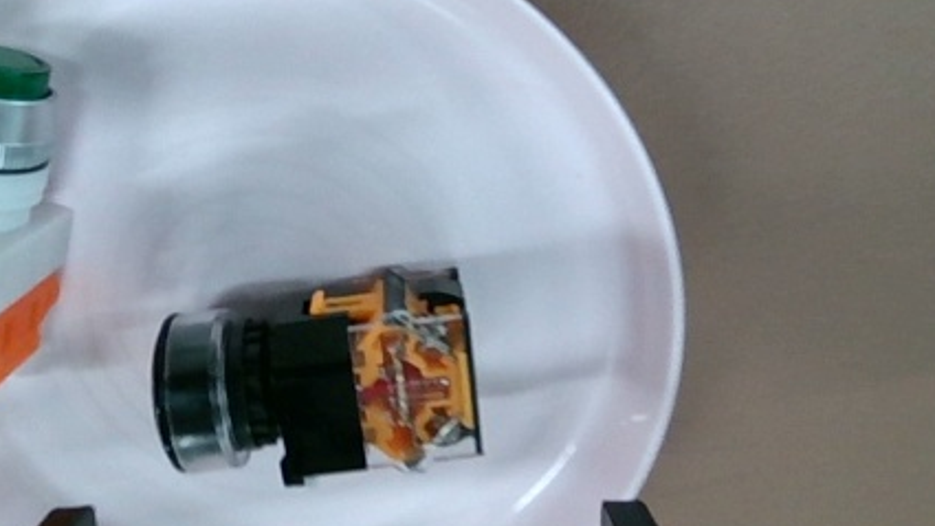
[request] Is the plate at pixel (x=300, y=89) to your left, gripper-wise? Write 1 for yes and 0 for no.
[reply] 1
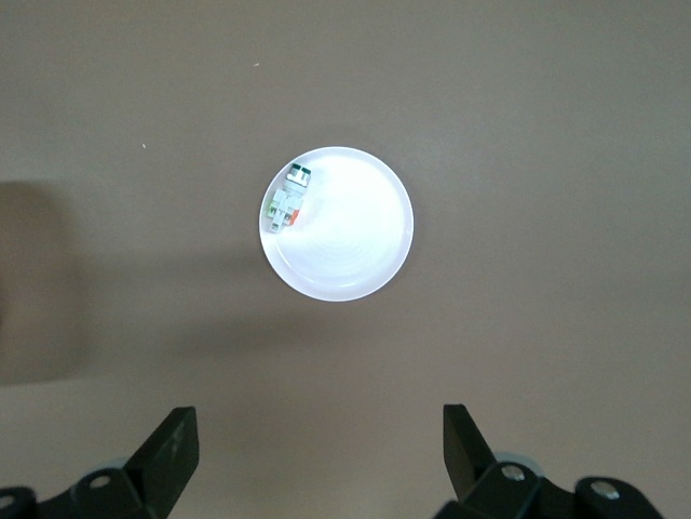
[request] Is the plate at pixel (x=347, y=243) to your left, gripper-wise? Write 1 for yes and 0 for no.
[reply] 0
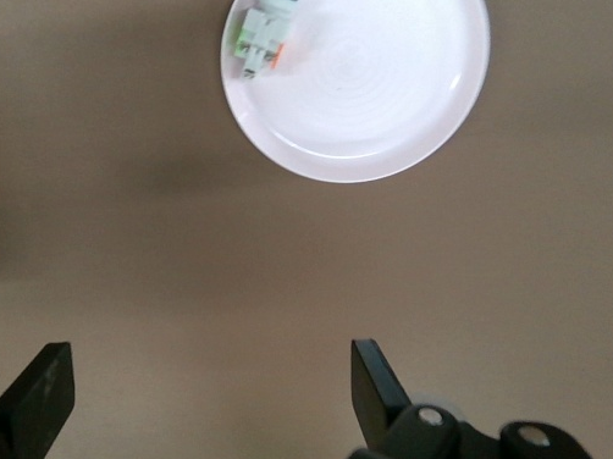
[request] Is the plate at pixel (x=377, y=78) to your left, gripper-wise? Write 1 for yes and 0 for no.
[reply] 0
